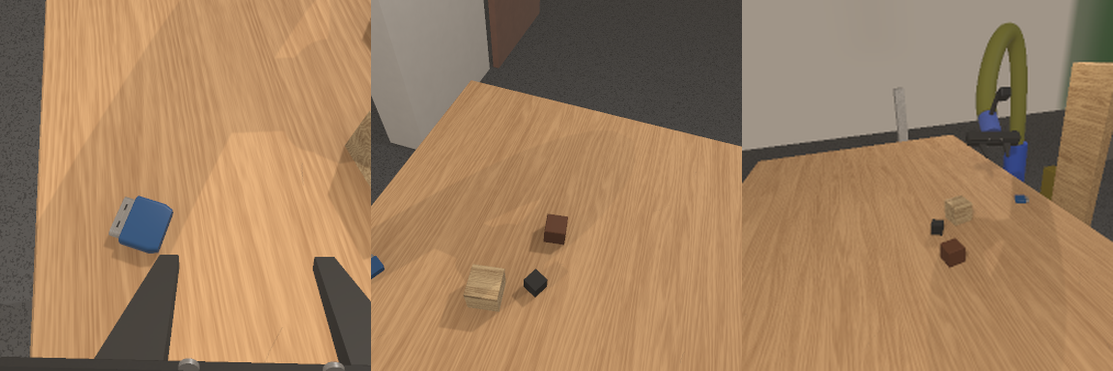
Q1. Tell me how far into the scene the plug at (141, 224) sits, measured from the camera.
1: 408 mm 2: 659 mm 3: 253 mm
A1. 3

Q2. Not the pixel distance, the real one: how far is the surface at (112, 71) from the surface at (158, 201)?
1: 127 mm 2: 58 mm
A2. 1

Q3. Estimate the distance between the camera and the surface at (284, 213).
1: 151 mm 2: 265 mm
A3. 2

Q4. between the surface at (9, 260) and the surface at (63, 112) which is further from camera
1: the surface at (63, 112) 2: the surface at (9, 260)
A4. 2

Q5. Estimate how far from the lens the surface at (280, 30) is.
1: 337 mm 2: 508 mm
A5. 1

